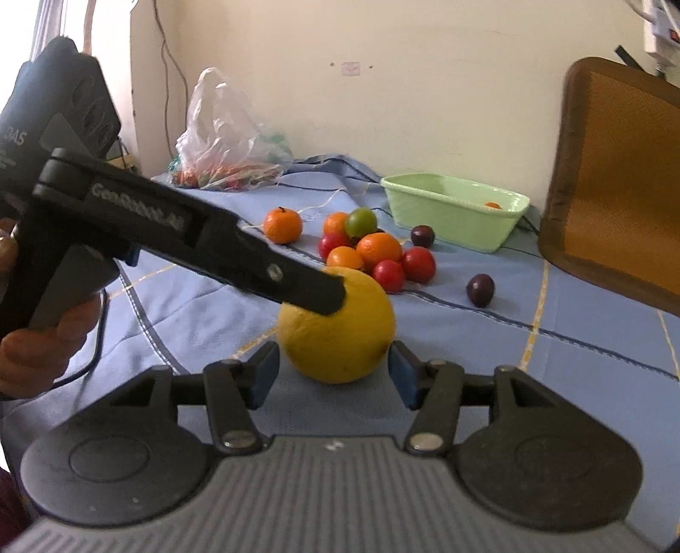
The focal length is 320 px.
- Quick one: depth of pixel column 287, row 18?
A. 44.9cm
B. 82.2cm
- A
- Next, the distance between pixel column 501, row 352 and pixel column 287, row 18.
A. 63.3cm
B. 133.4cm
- A
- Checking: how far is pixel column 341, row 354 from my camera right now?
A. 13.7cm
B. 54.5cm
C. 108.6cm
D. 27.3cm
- A
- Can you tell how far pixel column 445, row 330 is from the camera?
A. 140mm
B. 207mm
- B
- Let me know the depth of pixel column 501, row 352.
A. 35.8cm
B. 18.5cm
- B
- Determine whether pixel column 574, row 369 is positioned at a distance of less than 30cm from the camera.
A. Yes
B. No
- A
